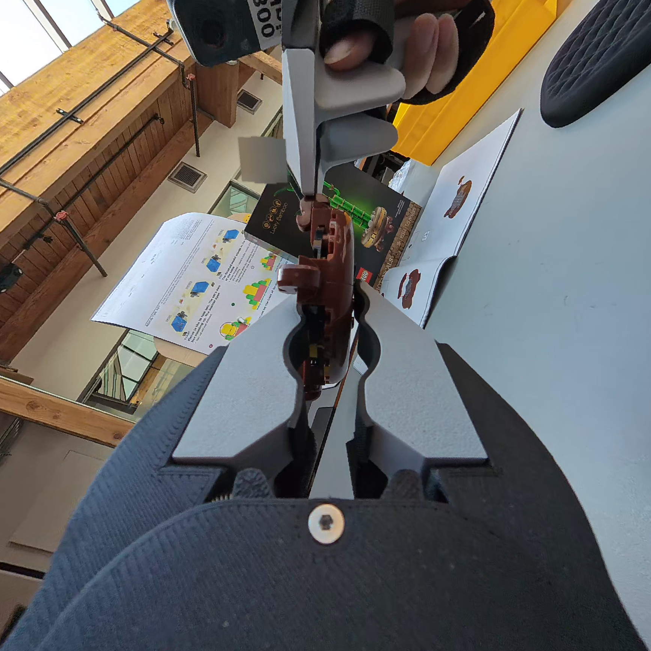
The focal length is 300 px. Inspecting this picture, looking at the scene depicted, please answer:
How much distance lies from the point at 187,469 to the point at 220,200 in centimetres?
544.3

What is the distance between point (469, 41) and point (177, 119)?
229.06 inches

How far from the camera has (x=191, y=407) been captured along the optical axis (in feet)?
0.25

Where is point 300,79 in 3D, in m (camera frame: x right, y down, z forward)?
(-0.011, -0.112, 0.132)

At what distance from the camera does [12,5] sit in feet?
9.57

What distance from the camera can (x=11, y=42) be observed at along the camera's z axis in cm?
297.7

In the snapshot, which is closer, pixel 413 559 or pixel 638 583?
pixel 413 559

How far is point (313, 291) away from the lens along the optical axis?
101 mm

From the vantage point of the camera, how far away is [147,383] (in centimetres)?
414.8

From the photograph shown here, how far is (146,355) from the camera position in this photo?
412.0 cm

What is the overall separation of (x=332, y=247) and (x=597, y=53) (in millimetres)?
317

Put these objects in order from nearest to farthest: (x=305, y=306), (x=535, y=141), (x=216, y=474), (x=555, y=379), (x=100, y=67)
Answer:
(x=216, y=474)
(x=305, y=306)
(x=555, y=379)
(x=535, y=141)
(x=100, y=67)

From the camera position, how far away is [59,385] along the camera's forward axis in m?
3.48

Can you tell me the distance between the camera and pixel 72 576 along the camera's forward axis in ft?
0.17

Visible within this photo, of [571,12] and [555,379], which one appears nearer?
[555,379]

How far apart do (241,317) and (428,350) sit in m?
0.51

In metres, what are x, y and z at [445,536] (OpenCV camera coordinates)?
(0.019, 0.033, 0.049)

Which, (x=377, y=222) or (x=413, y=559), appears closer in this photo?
(x=413, y=559)

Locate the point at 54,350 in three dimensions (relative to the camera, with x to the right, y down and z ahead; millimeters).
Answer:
(-3047, 263, 3551)

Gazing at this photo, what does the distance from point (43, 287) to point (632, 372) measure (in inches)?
192.85

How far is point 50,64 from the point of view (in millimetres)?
3113

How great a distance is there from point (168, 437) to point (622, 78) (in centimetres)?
36.8

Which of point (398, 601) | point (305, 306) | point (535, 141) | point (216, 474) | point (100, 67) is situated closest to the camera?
point (398, 601)
